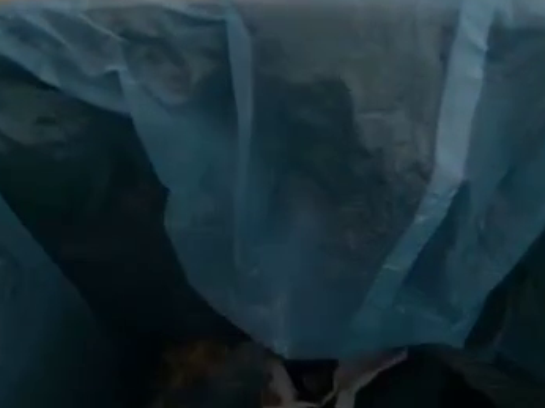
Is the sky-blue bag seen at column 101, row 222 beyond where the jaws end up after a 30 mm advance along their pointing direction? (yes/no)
yes
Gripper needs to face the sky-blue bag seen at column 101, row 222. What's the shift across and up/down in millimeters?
left: 73 mm, up: 14 mm
